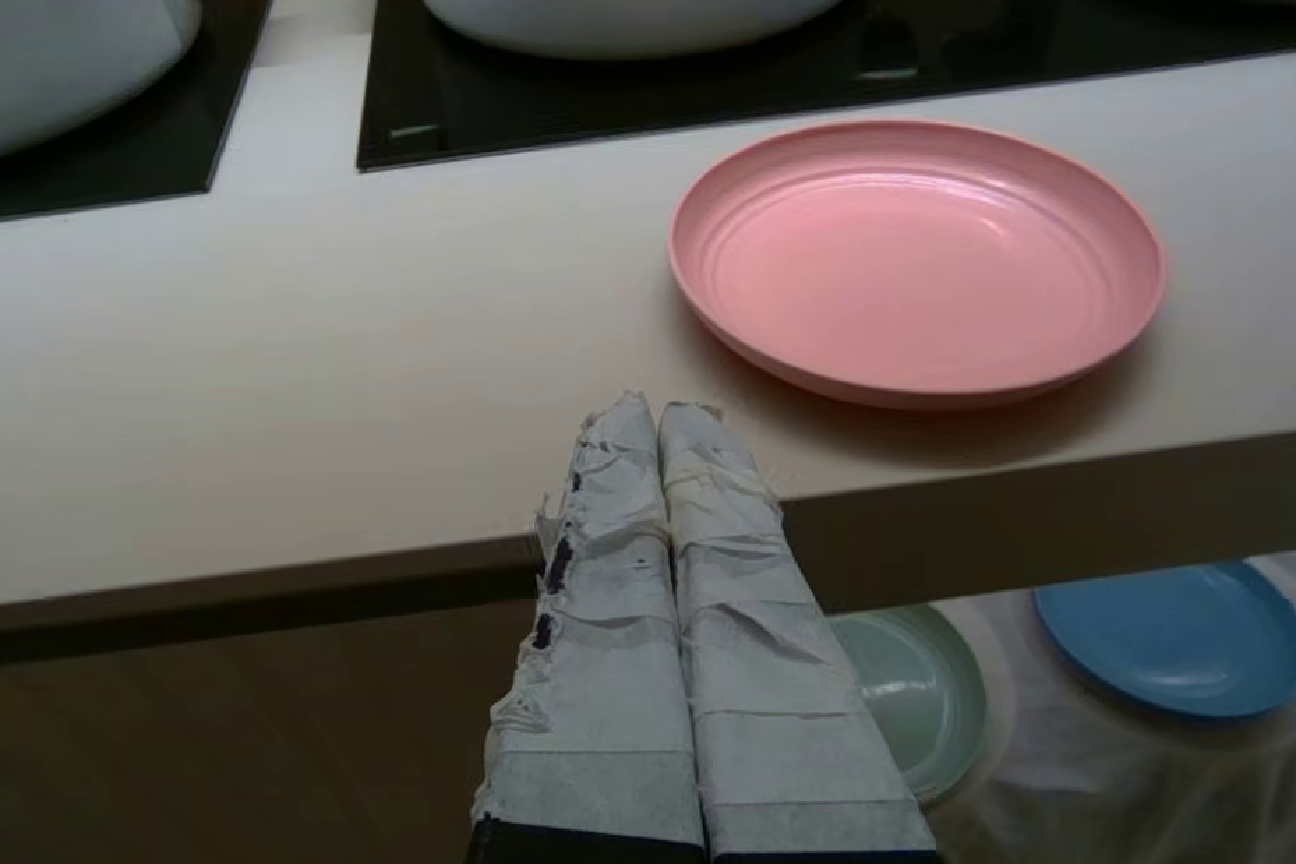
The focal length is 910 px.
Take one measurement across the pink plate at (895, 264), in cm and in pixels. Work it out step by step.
Real size ~ 19.1 cm
Edge pixels: (673, 264), (1165, 264)
Apparent size = 1165 - 673 = 492 px
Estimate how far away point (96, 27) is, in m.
0.535
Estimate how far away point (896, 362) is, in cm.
35.2
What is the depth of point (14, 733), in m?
0.380
